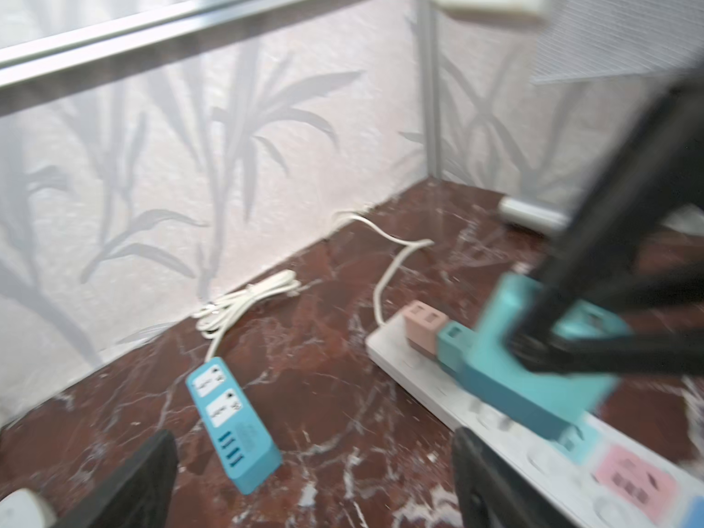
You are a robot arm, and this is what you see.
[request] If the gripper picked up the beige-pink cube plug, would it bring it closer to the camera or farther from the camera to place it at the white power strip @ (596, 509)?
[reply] Closer.
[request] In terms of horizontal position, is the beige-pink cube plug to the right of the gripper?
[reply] Yes.
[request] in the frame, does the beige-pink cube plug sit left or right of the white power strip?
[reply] Left.
